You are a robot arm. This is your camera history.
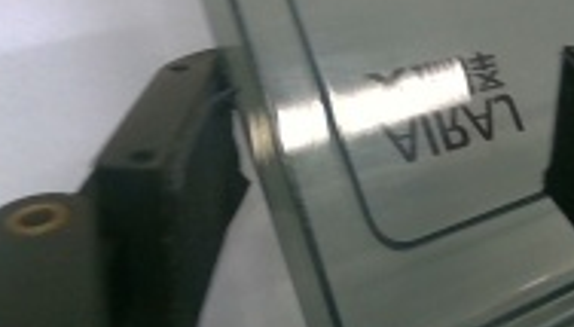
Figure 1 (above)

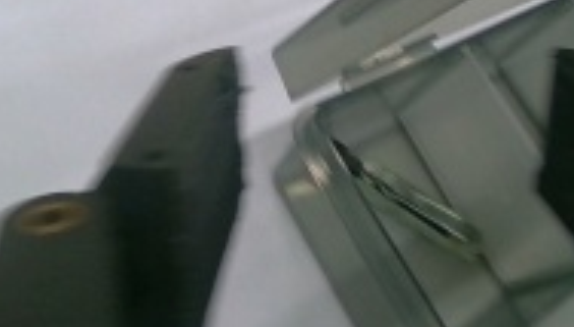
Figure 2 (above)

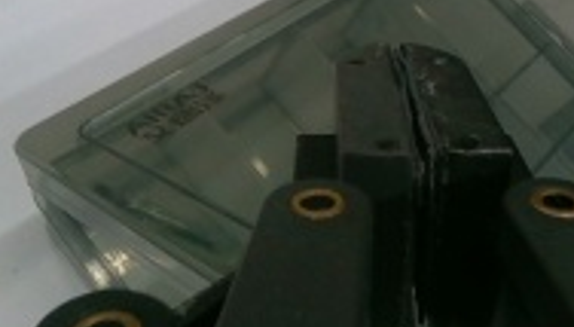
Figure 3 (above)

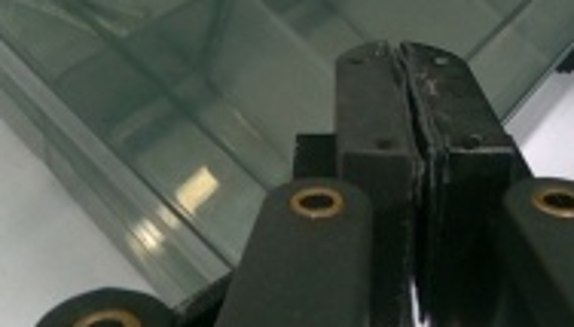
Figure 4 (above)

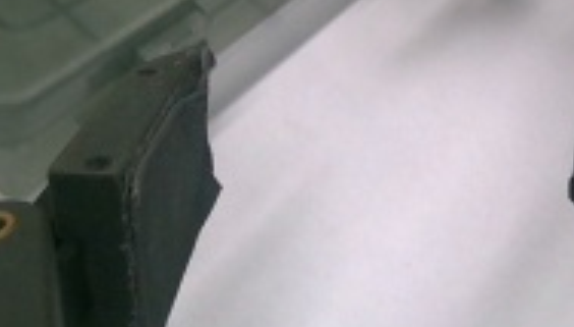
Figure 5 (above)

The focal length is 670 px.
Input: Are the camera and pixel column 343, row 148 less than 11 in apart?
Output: yes
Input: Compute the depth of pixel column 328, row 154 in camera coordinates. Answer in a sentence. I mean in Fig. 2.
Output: The depth is 5.9 in.
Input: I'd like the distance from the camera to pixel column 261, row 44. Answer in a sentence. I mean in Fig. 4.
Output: That's 6.1 in.
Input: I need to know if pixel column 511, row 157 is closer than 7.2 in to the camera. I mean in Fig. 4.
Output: yes
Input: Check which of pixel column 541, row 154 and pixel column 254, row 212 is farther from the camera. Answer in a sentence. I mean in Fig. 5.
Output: I'd go with pixel column 541, row 154.
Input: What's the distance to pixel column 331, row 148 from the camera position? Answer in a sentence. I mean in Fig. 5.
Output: I'd say 7.5 in.
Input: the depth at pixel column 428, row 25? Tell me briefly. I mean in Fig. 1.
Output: Roughly 5.2 in from the viewpoint.
